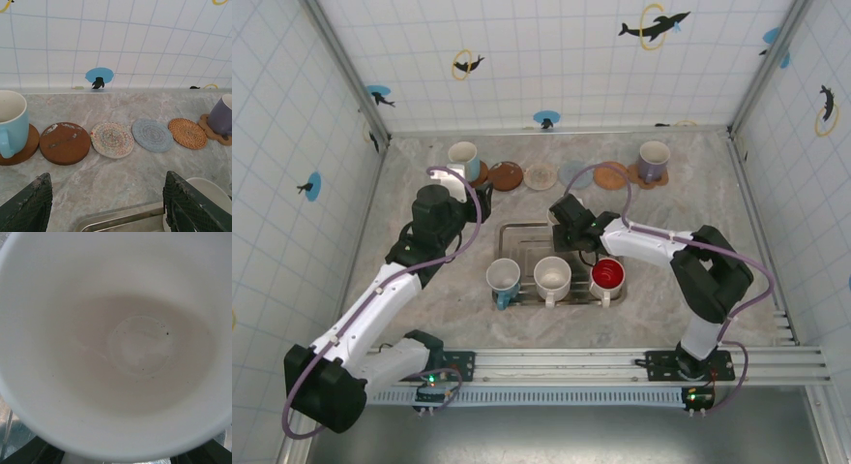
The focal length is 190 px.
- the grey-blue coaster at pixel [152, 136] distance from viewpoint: 48.3 cm.
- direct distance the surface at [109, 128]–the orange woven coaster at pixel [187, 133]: 21.9 cm.
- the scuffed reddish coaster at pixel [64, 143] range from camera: 40.0 cm.
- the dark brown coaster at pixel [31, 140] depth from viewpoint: 38.6 cm.
